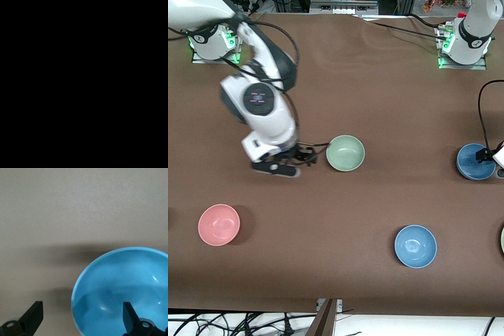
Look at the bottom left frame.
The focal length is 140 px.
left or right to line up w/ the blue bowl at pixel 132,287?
Right

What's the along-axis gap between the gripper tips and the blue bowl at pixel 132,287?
1.1 in

